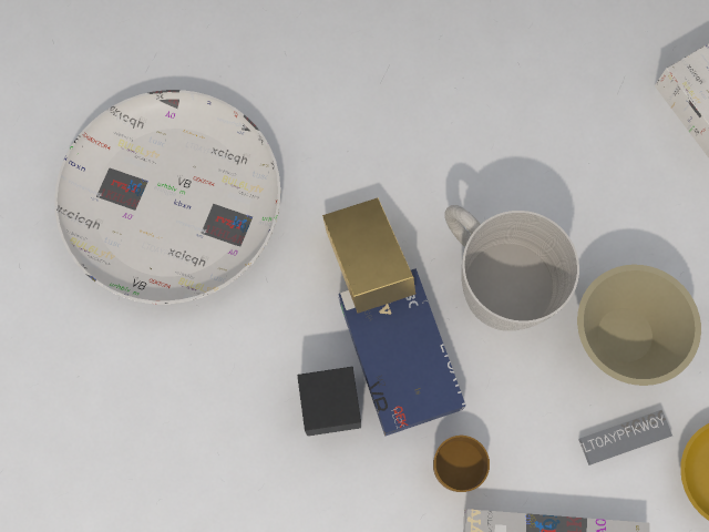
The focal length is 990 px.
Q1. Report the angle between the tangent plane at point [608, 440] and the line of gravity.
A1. 90 deg.

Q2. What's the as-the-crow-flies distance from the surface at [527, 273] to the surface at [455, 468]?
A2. 16 cm.

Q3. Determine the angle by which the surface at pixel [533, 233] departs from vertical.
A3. 7 deg.

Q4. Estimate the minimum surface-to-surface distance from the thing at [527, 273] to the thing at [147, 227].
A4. 13 cm.

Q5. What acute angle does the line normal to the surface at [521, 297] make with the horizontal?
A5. 90 deg.

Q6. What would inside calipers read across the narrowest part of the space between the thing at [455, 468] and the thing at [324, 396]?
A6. 6 cm.

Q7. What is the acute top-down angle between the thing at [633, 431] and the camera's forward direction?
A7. 72 deg.

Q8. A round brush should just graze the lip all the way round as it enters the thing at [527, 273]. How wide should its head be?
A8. 8 cm.

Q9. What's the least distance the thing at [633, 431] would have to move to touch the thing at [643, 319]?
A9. 3 cm.

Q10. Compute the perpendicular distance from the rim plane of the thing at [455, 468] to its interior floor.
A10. 2 cm.

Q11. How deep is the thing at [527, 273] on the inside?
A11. 6 cm.

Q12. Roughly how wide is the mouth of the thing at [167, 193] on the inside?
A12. 17 cm.

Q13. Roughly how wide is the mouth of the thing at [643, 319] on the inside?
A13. 8 cm.

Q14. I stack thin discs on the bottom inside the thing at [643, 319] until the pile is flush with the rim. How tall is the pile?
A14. 4 cm.

